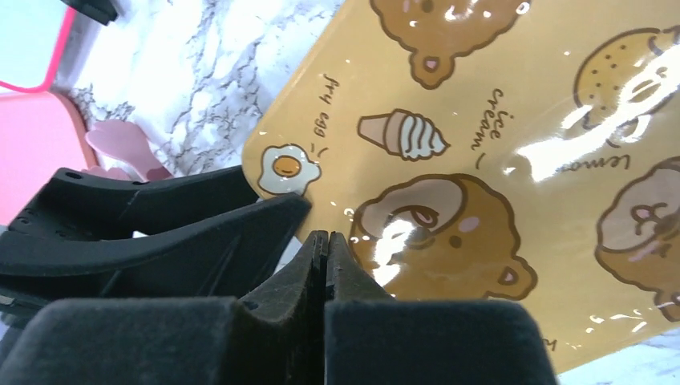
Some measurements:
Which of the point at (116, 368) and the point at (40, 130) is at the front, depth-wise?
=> point at (116, 368)
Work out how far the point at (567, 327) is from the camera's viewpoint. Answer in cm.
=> 15.0
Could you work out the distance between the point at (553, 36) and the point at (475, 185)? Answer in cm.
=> 6.0
